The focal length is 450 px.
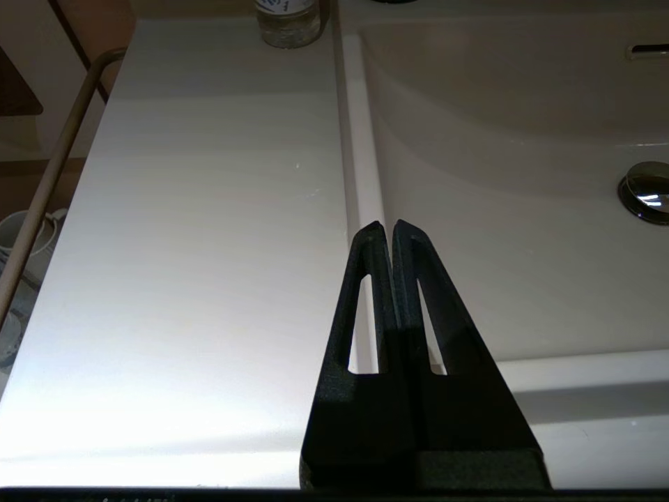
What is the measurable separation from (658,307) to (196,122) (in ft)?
1.413

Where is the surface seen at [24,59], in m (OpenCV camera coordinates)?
(-0.371, -0.229, 0.551)

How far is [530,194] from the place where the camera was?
443 millimetres

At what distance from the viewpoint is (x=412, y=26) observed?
41.3cm

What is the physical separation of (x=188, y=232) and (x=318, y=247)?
0.319 ft

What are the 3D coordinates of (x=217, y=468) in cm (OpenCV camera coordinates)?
(-6.2, 11.5, 23.7)

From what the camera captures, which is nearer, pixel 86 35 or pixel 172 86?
pixel 172 86

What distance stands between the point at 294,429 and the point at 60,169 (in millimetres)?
309

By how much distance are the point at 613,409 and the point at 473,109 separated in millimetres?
322

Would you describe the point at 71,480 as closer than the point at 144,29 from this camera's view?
Yes

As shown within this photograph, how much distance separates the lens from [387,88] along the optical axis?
43.5 centimetres

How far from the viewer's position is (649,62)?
437 millimetres

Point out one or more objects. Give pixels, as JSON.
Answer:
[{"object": "rail", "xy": [20, 245]}]

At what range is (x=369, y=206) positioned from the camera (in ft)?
0.918

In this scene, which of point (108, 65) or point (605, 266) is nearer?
point (605, 266)

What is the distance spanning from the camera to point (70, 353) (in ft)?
0.919

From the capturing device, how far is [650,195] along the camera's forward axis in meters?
0.431

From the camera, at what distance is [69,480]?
23.7 cm
